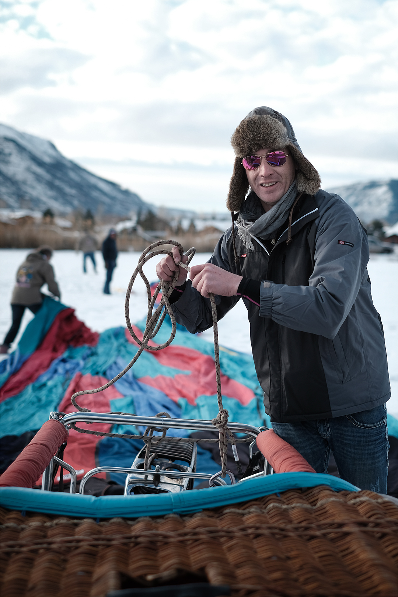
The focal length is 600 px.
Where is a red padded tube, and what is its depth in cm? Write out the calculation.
Location: (281, 454)
Opposite edges: (257, 436), (314, 472)
Size in the image = sqrt((314 - 257)^2 + (472 - 436)^2) = 67 px
True size ≈ 20.3 cm
Depth = focal length * true size / size in the image = 600 * 20.3 / 67 = 181.8 cm
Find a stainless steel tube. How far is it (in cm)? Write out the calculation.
Location: (154, 422)
Opposite edges: (62, 416), (259, 431)
Size in the image = sqrt((259 - 62)^2 + (431 - 416)^2) = 198 px
True size ≈ 68.2 cm
Depth = focal length * true size / size in the image = 600 * 68.2 / 198 = 206.7 cm
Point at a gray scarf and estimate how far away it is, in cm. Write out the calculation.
Location: (261, 219)
Opposite edges: (239, 236), (296, 191)
Size in the image = sqrt((296 - 239)^2 + (236 - 191)^2) = 73 px
True size ≈ 24.5 cm
Depth = focal length * true size / size in the image = 600 * 24.5 / 73 = 201.4 cm
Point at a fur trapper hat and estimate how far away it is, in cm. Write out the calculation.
Location: (271, 138)
Opposite edges: (260, 107), (298, 191)
Size in the image = sqrt((298 - 260)^2 + (191 - 107)^2) = 92 px
True size ≈ 32.1 cm
Depth = focal length * true size / size in the image = 600 * 32.1 / 92 = 209.3 cm
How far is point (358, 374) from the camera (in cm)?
194.4
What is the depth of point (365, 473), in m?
1.994
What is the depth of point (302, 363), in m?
1.964
